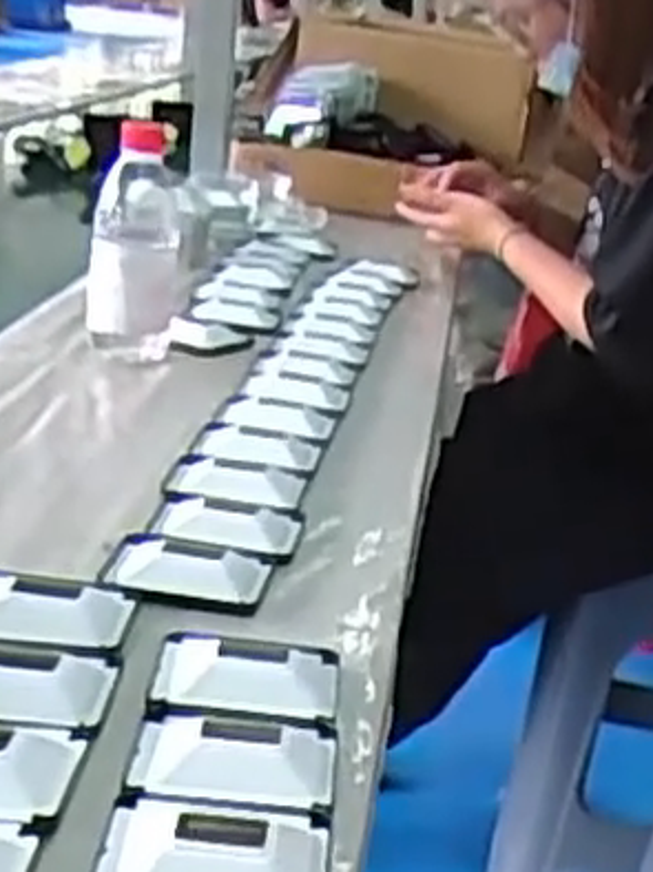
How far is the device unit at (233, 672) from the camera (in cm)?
62.4
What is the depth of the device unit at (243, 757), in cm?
56.9
